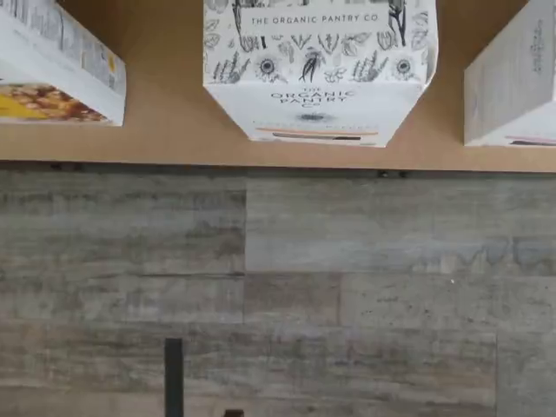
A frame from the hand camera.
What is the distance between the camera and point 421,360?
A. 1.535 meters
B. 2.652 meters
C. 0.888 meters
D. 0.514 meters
D.
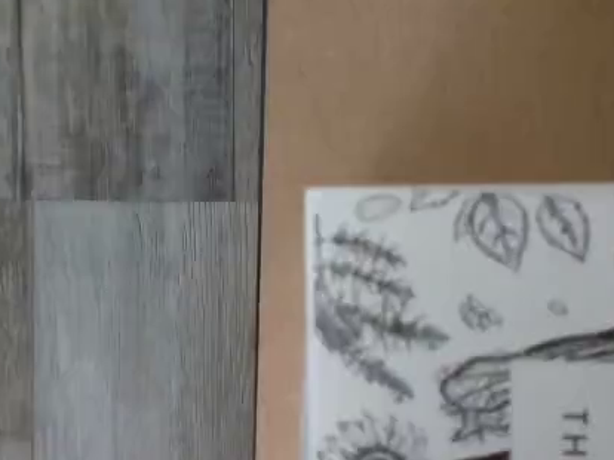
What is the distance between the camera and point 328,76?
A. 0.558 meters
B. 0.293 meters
B.
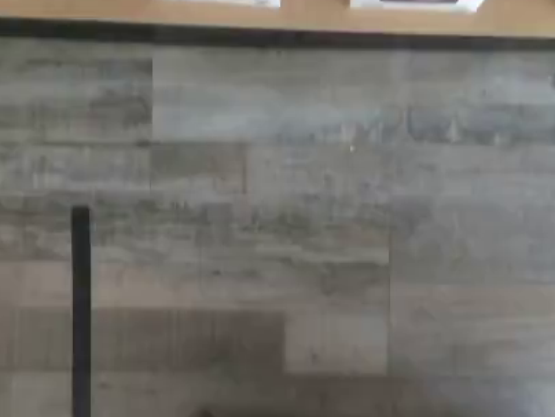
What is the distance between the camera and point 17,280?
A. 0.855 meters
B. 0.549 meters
A.
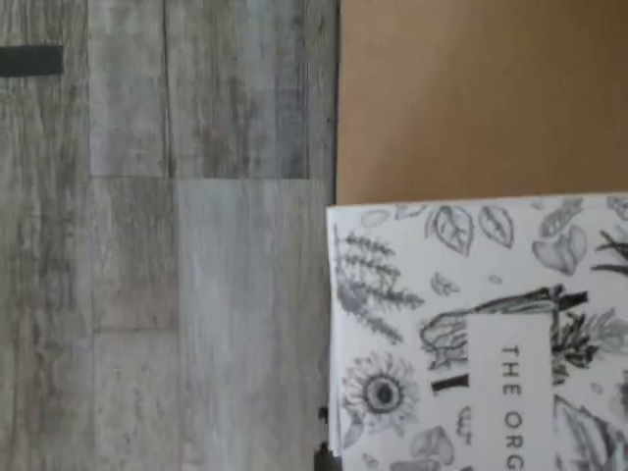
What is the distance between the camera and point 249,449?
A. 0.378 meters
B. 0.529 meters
A.
